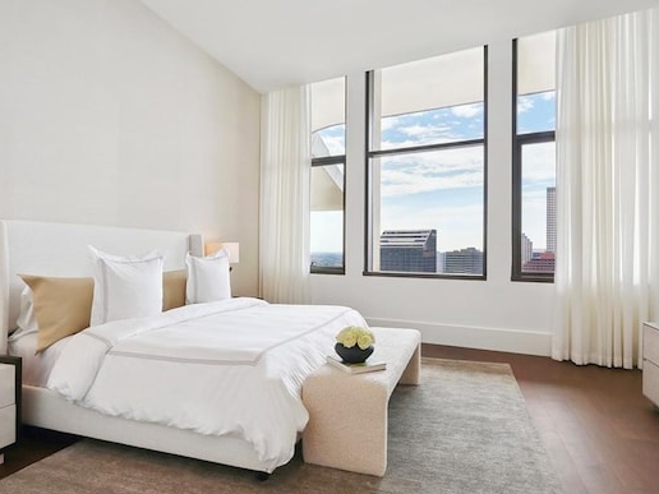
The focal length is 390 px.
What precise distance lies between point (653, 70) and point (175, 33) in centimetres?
436

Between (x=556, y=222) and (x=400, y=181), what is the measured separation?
177 cm

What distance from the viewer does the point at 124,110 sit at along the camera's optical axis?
3.29 metres

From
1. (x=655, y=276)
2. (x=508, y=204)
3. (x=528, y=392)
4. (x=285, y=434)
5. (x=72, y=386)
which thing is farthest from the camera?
(x=508, y=204)

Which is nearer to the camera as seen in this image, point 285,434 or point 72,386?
point 285,434

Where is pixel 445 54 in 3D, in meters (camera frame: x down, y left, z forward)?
(-2.06, -1.24, 4.17)

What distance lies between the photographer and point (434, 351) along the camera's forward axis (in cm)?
393

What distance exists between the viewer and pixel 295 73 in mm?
4645

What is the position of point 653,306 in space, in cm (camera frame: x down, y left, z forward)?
(52, -282, 332)

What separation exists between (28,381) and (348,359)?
1.79 metres

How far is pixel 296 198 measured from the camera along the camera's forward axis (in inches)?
195

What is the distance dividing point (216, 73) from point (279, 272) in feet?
7.92

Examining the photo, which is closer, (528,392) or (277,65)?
(528,392)

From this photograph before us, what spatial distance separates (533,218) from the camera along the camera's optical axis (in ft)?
13.0

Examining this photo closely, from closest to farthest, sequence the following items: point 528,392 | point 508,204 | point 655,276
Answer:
point 528,392, point 655,276, point 508,204

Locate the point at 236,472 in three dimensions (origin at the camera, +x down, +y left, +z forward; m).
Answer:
(1.04, 0.42, 1.79)

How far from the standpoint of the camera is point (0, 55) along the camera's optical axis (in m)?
2.44

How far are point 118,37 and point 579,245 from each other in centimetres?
437

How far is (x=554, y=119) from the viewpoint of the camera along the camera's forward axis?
380 cm

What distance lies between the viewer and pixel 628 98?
3.41 m

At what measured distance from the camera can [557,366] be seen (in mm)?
3411

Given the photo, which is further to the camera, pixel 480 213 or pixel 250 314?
pixel 480 213

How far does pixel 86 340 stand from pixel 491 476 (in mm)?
2088
